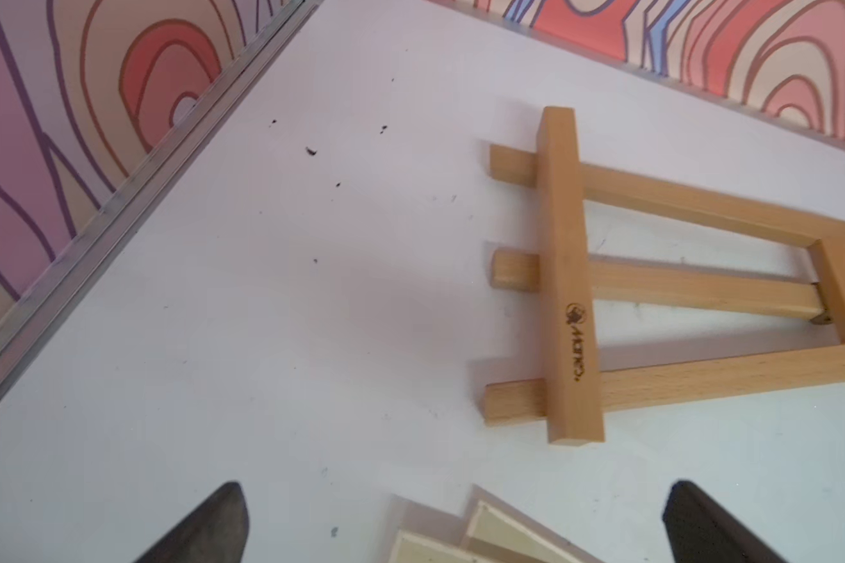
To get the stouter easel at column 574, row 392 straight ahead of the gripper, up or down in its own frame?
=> down
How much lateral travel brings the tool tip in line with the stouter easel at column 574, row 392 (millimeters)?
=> right: 56 millimeters
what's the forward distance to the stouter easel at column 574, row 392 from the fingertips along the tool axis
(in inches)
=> approximately 3.6 inches
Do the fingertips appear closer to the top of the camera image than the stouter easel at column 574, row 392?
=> no
